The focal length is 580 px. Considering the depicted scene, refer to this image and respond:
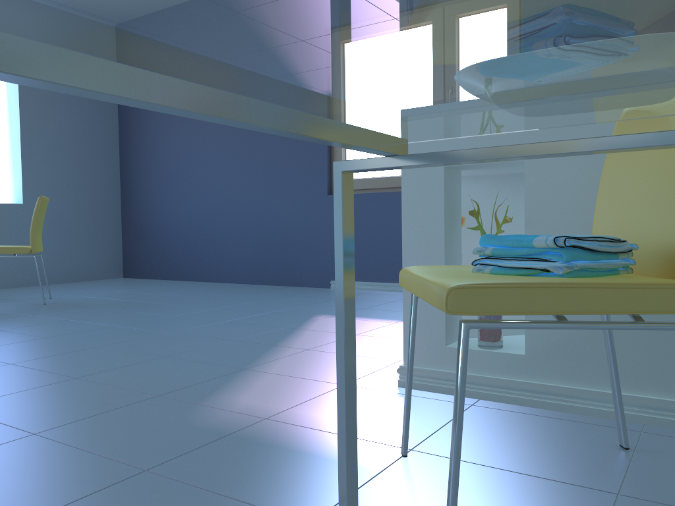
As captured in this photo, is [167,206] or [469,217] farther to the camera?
[167,206]

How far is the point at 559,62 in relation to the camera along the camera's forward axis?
0.44m

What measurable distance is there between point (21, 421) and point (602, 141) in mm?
1419

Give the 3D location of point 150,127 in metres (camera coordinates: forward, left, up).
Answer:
(5.52, 1.76, 1.18)

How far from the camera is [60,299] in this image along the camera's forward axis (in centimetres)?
403

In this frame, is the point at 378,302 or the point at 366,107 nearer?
the point at 366,107

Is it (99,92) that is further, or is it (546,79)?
(546,79)

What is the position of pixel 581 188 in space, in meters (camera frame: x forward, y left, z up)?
(1.40, -0.58, 0.16)

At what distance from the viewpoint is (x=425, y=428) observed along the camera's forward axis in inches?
52.3

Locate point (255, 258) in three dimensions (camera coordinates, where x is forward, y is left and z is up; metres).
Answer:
(4.87, 0.68, -0.05)

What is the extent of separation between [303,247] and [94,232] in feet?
7.45

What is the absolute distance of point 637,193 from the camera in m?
1.04

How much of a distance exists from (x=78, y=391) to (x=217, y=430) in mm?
587

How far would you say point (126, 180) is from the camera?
5.74 metres

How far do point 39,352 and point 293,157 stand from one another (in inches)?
108

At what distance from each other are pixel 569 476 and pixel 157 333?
1982 mm

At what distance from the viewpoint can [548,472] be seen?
108cm

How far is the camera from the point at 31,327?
9.32ft

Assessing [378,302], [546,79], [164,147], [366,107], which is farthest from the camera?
[164,147]

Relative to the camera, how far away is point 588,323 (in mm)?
803

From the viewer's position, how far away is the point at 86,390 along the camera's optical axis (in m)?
1.70

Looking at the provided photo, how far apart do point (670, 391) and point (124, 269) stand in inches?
211

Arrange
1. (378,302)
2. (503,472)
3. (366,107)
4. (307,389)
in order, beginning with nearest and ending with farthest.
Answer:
(366,107), (503,472), (307,389), (378,302)
